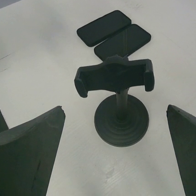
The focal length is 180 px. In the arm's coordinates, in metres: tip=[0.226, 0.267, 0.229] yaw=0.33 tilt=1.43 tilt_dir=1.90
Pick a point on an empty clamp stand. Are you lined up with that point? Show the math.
Empty clamp stand: at (121, 121)
Spot straight below the gripper: (118, 158)
Error right in the picture ~ 0.007 m
Error up in the picture ~ 0.067 m
Picture right, in the arm's axes = (cos(yaw), sin(yaw)) = (cos(0.33), sin(0.33)) = (0.946, 0.324)
Picture up, in the arm's axes = (-sin(yaw), cos(yaw)) = (-0.324, 0.946)
Move = error right * picture right + error up * picture up = 0.007 * (0.946, 0.324) + 0.067 * (-0.324, 0.946) = (-0.015, 0.066) m
Target = tip + move = (0.226, 0.267) + (-0.015, 0.066) = (0.211, 0.333) m
Distance to move = sqrt((-0.015)**2 + 0.066**2) = 0.068 m
Lined up (within 0.02 m)? 0.068 >= 0.02, so no
